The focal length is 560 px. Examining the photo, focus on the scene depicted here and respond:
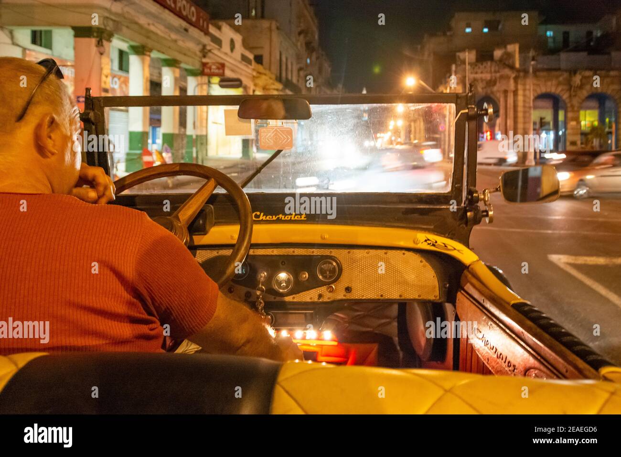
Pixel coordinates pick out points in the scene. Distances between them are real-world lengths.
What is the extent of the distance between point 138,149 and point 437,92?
59.8 ft

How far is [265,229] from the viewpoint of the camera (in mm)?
2830

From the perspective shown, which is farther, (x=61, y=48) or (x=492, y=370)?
(x=61, y=48)

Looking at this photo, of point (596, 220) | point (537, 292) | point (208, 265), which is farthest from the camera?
point (596, 220)

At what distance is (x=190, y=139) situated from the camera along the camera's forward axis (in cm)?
402

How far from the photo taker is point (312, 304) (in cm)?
295

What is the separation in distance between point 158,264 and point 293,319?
1.86 meters

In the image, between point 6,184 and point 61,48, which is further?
point 61,48

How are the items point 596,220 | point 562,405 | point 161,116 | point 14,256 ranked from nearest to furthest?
point 562,405 < point 14,256 < point 596,220 < point 161,116

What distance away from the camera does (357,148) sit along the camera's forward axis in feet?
10.1

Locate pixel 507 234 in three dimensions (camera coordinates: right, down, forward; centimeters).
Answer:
(406, 12, 1148)

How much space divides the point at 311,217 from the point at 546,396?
2137mm

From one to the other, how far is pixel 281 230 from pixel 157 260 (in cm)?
149

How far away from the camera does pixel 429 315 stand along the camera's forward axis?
312cm

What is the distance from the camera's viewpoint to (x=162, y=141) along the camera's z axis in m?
19.0

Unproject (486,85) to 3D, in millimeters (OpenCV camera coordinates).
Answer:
(16263, -13218, 51344)

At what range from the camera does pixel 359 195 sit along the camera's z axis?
311 centimetres

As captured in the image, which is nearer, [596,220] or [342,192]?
[342,192]

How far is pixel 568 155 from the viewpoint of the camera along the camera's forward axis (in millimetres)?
20672

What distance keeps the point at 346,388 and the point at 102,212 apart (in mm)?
725

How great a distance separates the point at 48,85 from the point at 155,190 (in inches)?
74.1

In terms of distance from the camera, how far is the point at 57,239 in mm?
1281

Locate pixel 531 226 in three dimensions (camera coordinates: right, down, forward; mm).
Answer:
(5025, -49, 12641)
